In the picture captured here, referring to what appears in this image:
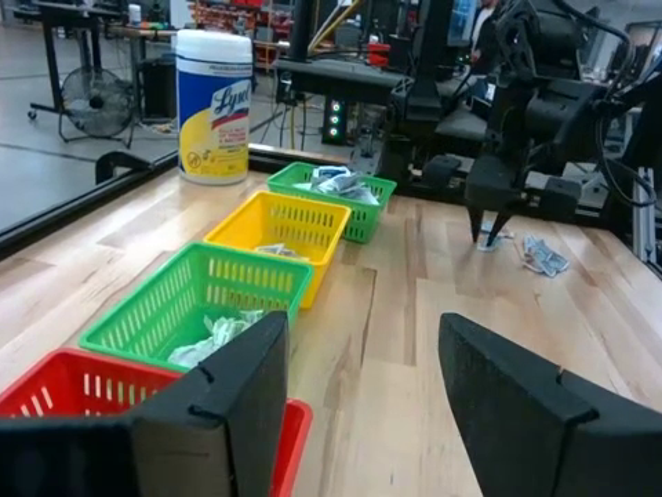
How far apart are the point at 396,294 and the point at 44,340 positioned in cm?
33.3

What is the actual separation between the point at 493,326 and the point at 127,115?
11.122ft

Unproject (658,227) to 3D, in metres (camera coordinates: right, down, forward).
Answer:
(0.510, -0.033, 0.694)

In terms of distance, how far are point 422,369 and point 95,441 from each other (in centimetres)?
37.5

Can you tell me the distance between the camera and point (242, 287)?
40.4 centimetres

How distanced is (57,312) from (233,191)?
362 mm

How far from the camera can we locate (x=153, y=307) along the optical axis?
34.2cm

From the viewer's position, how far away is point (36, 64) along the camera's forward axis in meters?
4.466

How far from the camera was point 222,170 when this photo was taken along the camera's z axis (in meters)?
0.728

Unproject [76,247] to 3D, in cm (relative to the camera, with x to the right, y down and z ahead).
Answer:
(-28.5, -0.1, 49.5)

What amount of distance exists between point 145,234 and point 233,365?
51.6 centimetres

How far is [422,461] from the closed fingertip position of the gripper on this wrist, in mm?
236

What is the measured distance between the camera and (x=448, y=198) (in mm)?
771

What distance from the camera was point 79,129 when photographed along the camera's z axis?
10.412ft

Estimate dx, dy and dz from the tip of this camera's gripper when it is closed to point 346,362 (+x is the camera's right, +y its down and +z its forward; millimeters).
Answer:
(5, 78, 275)

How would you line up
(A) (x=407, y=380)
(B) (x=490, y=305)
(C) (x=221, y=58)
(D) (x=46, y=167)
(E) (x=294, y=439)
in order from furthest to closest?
(D) (x=46, y=167) > (C) (x=221, y=58) > (B) (x=490, y=305) > (A) (x=407, y=380) > (E) (x=294, y=439)

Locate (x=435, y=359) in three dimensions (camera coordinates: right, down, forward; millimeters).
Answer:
(93, 99, 399)

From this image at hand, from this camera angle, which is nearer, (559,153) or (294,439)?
(294,439)

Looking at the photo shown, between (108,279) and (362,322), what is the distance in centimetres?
25.9

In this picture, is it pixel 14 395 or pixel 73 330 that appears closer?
pixel 14 395

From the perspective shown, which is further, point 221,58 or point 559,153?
point 221,58

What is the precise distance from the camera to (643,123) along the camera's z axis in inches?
26.71

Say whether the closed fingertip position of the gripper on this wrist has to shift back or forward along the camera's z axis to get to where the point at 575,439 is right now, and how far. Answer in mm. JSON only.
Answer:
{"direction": "back", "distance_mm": 51}

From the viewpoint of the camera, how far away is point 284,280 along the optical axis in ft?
1.297

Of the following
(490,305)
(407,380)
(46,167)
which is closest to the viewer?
(407,380)

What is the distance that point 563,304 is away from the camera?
51.3 centimetres

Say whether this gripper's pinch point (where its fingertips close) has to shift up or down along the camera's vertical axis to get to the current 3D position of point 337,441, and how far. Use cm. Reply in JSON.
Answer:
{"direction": "down", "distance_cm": 11.4}
